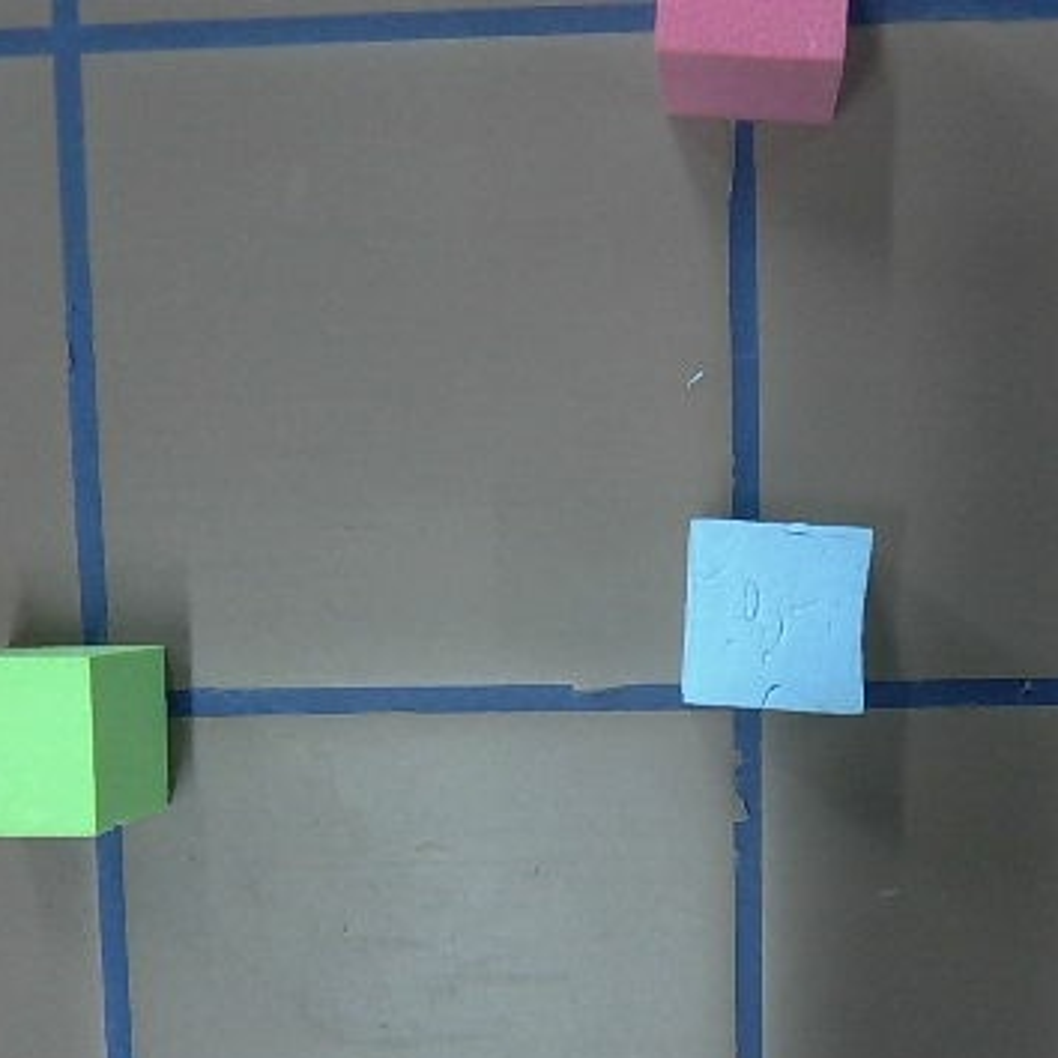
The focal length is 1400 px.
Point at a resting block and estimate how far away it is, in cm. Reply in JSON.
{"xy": [40, 739], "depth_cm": 45.2}
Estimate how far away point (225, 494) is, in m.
0.504
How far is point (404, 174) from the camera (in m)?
0.486
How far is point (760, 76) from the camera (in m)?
0.444
